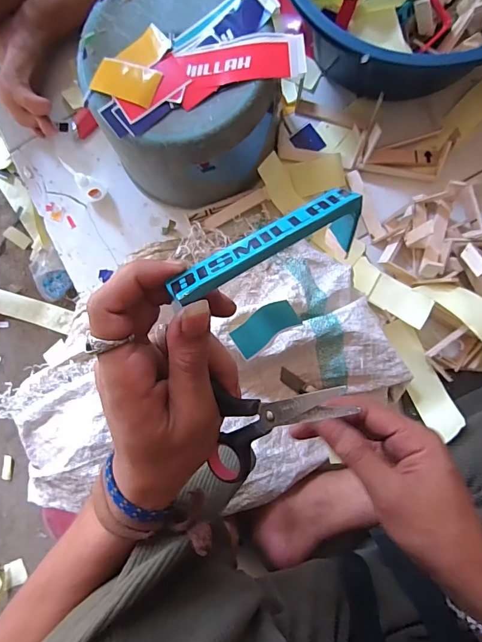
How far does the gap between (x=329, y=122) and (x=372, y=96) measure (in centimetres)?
6.6

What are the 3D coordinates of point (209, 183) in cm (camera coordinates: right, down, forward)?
(-4.5, -19.0, 54.6)

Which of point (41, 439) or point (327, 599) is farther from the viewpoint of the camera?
point (41, 439)

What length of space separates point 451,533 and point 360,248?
393 millimetres

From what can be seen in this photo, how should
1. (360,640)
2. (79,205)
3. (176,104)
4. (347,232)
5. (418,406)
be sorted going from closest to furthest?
(347,232), (360,640), (176,104), (418,406), (79,205)

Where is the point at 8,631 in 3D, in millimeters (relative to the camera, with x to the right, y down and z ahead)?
(-152, 203, 256)

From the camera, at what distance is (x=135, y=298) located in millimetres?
191

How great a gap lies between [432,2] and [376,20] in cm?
8.5

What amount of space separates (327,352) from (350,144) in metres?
0.303

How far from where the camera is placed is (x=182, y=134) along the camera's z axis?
43.3 centimetres

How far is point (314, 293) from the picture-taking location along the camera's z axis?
490 millimetres

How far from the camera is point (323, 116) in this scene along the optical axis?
584mm

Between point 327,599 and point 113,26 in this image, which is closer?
point 327,599

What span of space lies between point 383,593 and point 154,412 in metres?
0.358

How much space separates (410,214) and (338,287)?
0.524 feet

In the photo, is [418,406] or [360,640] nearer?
[360,640]

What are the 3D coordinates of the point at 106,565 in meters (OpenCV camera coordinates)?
(-0.081, 0.146, 0.236)

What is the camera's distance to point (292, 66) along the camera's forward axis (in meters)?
0.430

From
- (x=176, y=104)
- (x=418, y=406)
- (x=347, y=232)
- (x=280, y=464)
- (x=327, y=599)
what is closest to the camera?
(x=347, y=232)

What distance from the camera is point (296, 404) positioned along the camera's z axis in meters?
0.200

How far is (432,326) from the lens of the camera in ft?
1.861

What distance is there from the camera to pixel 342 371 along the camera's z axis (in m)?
0.508

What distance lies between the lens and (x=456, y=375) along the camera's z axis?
545 millimetres
